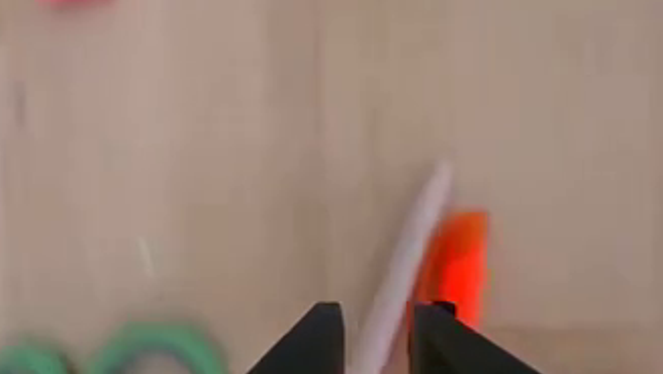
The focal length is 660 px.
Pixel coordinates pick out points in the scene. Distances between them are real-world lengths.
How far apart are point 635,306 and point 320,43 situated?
0.379 ft

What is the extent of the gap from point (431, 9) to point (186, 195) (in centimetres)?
8.7

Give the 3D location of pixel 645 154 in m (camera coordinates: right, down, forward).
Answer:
(0.088, -0.009, 0.187)

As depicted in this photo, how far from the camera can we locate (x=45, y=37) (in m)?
0.188

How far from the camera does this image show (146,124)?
0.187m

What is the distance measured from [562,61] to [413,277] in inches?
2.93

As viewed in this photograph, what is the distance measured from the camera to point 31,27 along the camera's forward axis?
189mm

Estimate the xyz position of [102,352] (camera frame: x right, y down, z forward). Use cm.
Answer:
(-6.5, 4.7, 18.2)

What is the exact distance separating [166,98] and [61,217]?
0.045m

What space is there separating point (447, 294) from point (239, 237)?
0.196 ft

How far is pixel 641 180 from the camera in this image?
186 millimetres

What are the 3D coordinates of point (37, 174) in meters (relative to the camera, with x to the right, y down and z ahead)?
(-0.084, -0.003, 0.186)

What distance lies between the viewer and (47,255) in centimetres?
18.5

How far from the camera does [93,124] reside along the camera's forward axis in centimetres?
18.7

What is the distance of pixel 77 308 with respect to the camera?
0.184 m

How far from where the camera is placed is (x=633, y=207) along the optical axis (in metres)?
0.186

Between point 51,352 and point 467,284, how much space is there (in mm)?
118

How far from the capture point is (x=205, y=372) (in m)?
0.180
